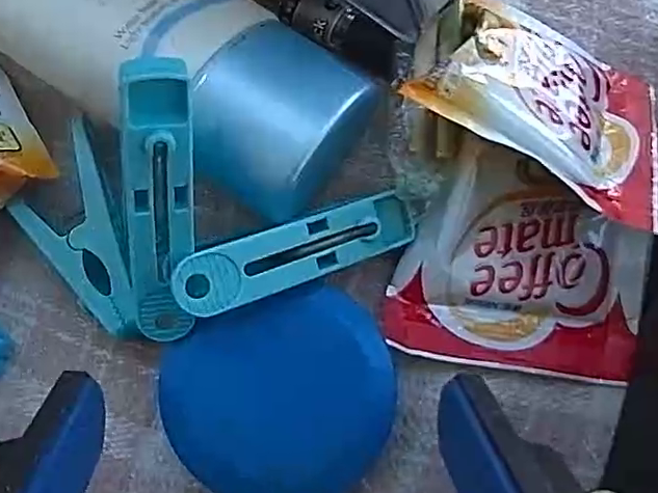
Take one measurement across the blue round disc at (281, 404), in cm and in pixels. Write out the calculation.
Real span ≈ 4.8 cm
Opposite edges: (169, 440), (393, 369)
Span in pixels = √((393 - 169)² + (440 - 369)²) = 235 px
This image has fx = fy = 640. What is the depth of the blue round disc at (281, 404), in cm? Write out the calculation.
Depth = focal length · real span / span in pixels = 640 · 4.8 / 235 = 13.1 cm
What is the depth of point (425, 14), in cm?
12.8
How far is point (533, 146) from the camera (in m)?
0.113
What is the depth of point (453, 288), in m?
0.133
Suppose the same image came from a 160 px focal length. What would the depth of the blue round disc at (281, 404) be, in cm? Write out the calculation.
Depth = focal length · real span / span in pixels = 160 · 4.8 / 235 = 3.3 cm
